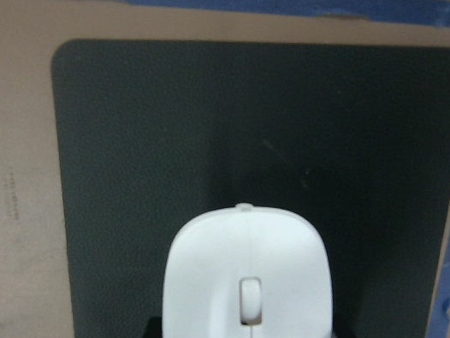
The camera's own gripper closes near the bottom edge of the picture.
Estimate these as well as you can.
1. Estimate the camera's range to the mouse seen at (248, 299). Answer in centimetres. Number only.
13.2
